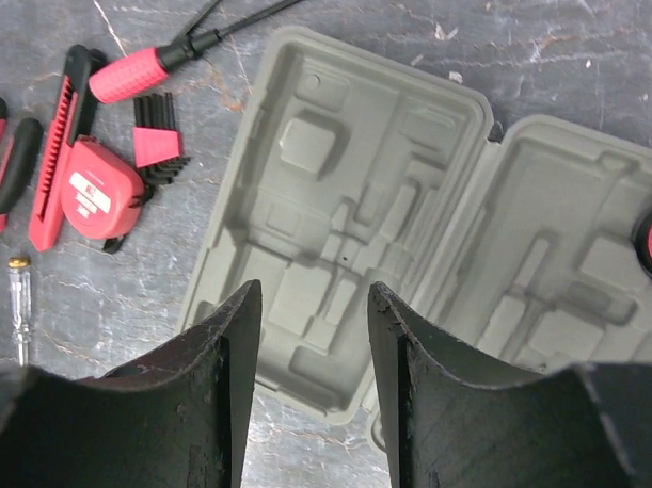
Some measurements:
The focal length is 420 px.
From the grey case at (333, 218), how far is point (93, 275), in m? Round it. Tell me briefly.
The grey case at (333, 218) and point (93, 275) are 0.21 metres apart.
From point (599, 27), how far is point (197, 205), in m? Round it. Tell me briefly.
Point (599, 27) and point (197, 205) are 0.25 metres apart.
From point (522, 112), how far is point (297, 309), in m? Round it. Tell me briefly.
Point (522, 112) and point (297, 309) are 0.17 metres apart.
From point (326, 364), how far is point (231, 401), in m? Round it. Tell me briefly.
Point (326, 364) and point (231, 401) are 0.18 metres apart.
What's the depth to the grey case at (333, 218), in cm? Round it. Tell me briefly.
The grey case at (333, 218) lies at roughly 25 centimetres from the camera.
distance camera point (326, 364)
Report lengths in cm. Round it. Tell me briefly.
The estimated depth of point (326, 364) from the camera is 26 centimetres.
